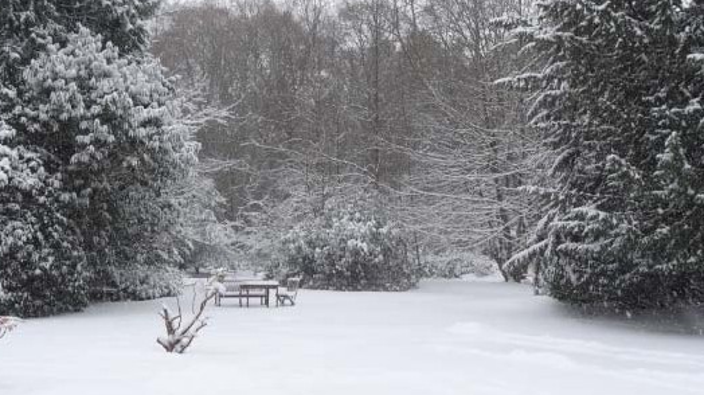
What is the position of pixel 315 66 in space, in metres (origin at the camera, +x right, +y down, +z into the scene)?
(-1.58, -5.57, 27.70)

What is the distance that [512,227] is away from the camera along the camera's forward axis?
20514 millimetres

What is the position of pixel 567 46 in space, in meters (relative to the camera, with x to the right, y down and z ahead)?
(3.52, -2.48, 10.85)

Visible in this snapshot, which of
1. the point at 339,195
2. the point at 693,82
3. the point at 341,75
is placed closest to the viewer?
the point at 693,82

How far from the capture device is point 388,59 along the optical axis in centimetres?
2559

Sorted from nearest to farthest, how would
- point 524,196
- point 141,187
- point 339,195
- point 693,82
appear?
point 693,82
point 141,187
point 524,196
point 339,195

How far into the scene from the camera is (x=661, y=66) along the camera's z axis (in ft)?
34.3

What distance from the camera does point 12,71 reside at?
12.4m

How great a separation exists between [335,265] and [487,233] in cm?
465

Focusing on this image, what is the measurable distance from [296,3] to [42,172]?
21.1 metres

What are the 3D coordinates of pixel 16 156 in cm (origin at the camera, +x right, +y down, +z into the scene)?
(-588, -72, 1124)

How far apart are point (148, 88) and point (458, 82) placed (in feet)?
37.6

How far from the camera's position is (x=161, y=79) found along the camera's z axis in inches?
537

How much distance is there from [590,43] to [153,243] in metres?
10.5

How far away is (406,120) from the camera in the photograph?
79.7ft

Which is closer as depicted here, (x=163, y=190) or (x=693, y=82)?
(x=693, y=82)

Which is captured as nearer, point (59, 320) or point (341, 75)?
point (59, 320)

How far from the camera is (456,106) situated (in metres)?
21.6

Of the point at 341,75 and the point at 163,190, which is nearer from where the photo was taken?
the point at 163,190

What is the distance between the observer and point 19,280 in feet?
37.5

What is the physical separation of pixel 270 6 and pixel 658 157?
83.1 feet

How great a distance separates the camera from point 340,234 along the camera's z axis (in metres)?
19.9

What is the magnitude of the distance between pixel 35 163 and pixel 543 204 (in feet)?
31.5
